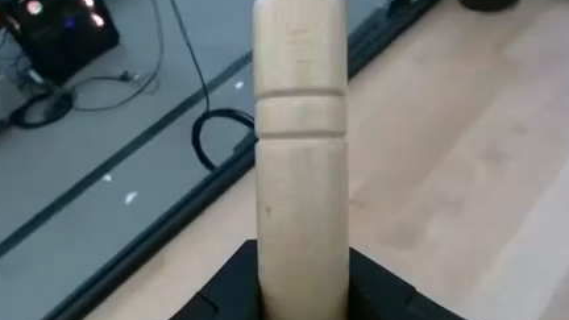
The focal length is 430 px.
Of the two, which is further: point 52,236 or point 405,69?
point 52,236

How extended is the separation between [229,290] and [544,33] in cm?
64.1

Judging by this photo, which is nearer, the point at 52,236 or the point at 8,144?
the point at 52,236

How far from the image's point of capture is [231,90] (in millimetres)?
2013

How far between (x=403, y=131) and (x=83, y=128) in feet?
6.051

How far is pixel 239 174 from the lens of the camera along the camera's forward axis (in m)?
0.485

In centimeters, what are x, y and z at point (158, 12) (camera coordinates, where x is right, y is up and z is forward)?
(-78.3, 91.4, 262.3)

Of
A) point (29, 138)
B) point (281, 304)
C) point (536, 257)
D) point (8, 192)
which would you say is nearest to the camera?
point (281, 304)

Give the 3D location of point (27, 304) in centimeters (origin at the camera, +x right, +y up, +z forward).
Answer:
(-89.6, -50.4, 138.3)

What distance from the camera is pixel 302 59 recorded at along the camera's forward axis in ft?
0.246

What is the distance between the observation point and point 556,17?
1.969ft

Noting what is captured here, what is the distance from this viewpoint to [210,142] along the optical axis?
5.665ft

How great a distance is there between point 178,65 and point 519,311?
2.092m

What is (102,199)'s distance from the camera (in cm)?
165.7

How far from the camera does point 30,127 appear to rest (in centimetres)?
203.2

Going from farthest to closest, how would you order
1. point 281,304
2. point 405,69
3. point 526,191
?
point 405,69, point 526,191, point 281,304

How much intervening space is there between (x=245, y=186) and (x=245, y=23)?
6.807ft

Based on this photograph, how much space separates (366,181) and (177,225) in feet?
0.682

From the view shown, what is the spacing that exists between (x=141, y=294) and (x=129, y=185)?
137.5cm

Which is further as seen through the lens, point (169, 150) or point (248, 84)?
point (248, 84)

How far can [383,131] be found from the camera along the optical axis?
50.8 cm

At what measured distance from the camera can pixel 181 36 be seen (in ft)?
7.871

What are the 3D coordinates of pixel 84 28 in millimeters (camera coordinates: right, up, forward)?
(-1104, 729, 2293)
